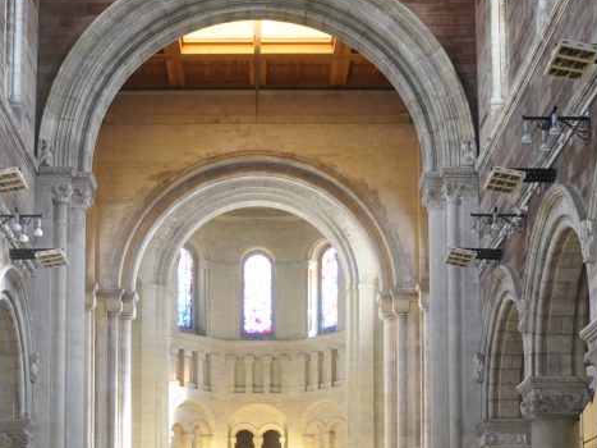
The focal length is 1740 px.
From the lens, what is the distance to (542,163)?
24.2 metres

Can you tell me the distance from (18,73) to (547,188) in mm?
10041

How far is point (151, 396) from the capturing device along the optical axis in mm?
48294

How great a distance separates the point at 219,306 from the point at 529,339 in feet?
110

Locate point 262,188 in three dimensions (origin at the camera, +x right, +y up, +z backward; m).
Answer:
(-0.93, 0.91, -44.93)

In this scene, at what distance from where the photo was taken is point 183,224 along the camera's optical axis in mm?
46719

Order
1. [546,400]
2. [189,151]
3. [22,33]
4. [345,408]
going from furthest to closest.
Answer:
1. [345,408]
2. [189,151]
3. [22,33]
4. [546,400]

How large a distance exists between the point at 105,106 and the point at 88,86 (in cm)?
67

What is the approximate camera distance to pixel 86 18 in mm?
31551

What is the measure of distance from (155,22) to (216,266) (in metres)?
26.7

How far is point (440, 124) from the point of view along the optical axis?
31289 millimetres

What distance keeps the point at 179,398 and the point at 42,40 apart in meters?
25.6

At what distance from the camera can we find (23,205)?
29.4m

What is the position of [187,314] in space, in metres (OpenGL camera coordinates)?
(-3.67, -2.97, -57.34)

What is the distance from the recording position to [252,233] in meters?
58.2

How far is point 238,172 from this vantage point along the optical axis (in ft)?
138

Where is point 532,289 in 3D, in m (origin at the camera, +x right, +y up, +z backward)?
(3.34, -0.94, -24.93)

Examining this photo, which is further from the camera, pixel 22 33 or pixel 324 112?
pixel 324 112

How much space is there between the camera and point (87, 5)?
31.6 meters

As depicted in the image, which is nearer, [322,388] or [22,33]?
[22,33]

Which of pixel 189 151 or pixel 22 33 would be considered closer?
pixel 22 33

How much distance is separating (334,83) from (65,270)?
13.0 metres

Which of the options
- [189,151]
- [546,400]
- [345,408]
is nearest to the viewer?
[546,400]
